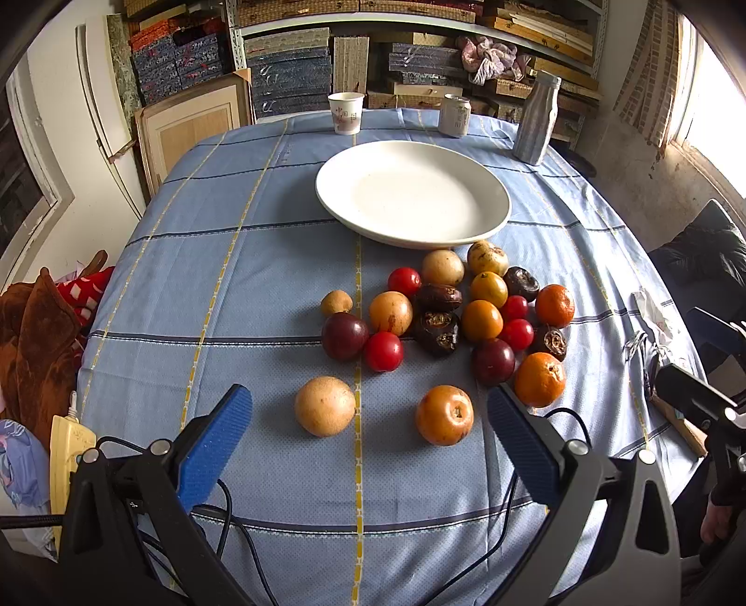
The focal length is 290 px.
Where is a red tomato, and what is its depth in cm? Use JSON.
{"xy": [384, 350], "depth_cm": 22.0}
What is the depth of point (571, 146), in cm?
125.2
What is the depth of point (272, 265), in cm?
30.4
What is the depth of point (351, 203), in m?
0.350
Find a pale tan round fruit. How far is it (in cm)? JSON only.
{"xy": [325, 402], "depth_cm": 19.2}
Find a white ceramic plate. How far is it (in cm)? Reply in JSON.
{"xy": [408, 194], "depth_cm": 36.7}
